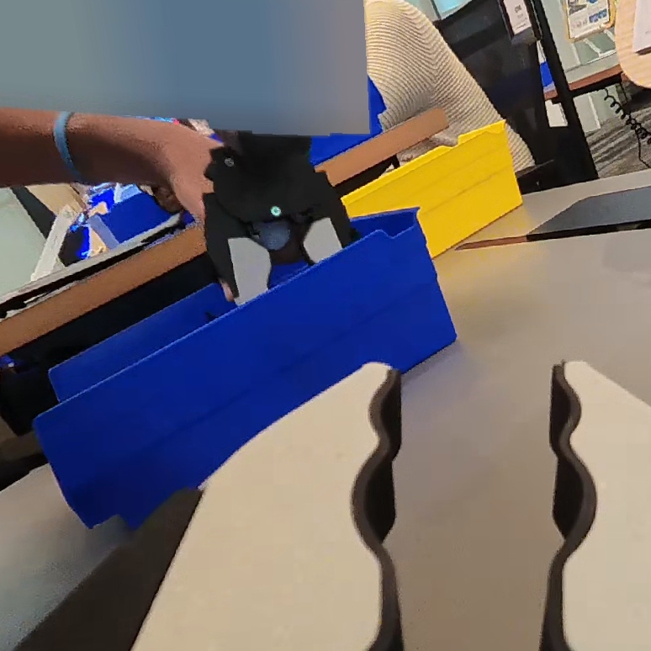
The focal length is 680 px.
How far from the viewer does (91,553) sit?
0.491 m

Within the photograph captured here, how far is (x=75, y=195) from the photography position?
4.453ft

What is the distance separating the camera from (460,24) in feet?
5.978

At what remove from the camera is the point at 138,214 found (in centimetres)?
173.8

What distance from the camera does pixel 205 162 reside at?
1.852ft

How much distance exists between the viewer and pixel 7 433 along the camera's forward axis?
2.165m

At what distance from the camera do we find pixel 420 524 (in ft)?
1.010
